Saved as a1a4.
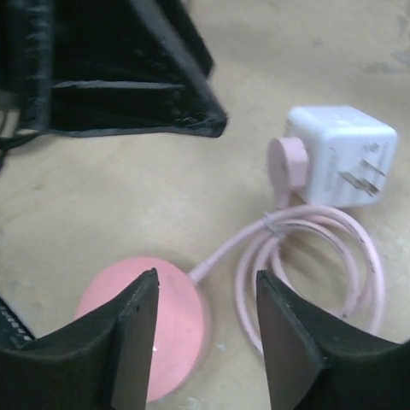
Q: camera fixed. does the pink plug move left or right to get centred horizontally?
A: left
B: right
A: A
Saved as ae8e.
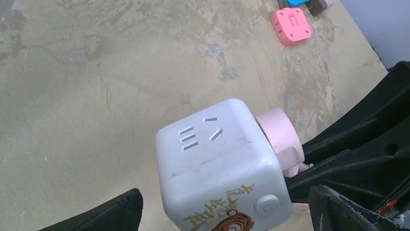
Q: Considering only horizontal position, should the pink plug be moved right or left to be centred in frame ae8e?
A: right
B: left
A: B
